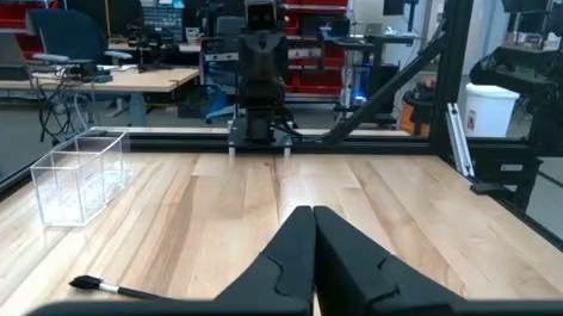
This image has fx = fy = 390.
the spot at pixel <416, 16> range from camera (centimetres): 416.0
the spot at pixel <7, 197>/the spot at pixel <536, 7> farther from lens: spot at pixel <536, 7>
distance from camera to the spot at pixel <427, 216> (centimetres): 53.6
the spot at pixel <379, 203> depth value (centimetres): 56.9
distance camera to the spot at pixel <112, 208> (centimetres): 53.5
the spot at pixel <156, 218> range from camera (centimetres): 50.8
